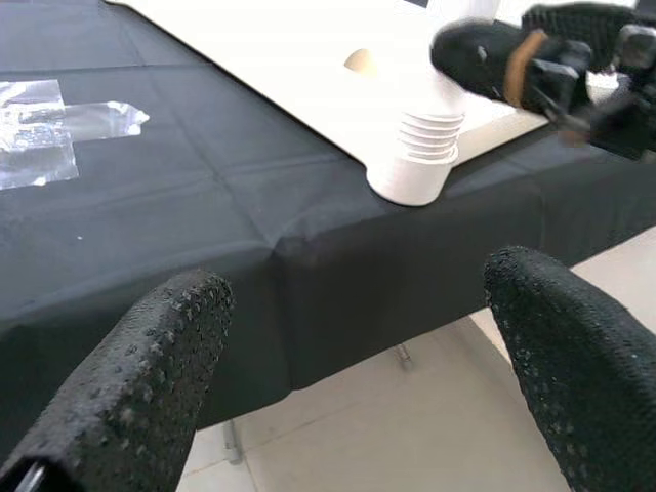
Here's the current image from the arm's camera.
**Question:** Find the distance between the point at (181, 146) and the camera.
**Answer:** 0.298 metres

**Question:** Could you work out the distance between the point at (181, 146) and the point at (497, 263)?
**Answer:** 0.259 metres

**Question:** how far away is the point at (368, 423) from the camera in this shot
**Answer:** 0.848 metres

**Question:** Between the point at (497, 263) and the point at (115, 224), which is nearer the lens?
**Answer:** the point at (497, 263)

